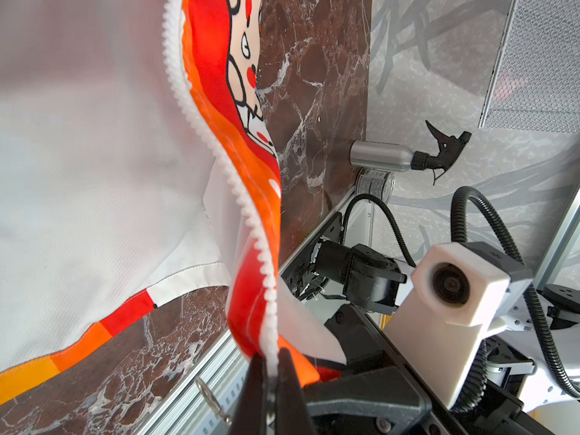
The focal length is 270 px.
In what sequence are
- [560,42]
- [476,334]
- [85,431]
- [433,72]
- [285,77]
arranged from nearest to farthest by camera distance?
[476,334], [85,431], [285,77], [560,42], [433,72]

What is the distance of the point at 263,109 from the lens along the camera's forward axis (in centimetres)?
31.5

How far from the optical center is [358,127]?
1.856 ft

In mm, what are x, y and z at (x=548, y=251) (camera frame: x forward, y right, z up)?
(590, 513, -63)

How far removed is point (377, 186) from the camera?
1.975 ft

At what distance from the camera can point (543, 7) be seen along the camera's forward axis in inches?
15.98

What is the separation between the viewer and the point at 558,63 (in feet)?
1.42

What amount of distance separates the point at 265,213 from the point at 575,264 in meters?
0.76

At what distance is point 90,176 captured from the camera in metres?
0.18

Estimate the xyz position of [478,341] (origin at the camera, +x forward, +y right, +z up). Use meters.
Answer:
(0.144, 0.093, -0.057)

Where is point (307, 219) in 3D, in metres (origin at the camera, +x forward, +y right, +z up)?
(0.473, 0.028, -0.003)

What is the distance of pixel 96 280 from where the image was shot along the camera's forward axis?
19.7 cm

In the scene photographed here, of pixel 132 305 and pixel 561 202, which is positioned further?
pixel 561 202

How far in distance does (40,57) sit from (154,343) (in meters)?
0.24

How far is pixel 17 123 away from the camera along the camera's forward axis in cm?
14.0

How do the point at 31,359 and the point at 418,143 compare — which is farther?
the point at 418,143

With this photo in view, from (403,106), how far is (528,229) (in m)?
0.35

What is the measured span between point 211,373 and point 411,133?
59.6 cm

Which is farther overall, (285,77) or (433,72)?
(433,72)

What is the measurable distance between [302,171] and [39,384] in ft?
1.19

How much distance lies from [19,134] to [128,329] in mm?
169

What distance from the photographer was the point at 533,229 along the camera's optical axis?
0.60m

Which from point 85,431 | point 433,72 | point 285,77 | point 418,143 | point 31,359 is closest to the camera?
point 31,359
